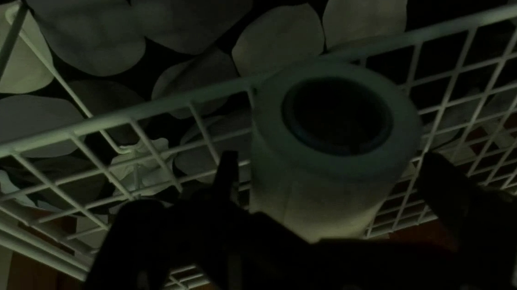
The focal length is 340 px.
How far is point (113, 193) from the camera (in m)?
0.452
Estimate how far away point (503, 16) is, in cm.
15.3
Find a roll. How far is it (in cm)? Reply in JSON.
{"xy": [324, 192], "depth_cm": 11.7}
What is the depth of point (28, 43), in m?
0.287
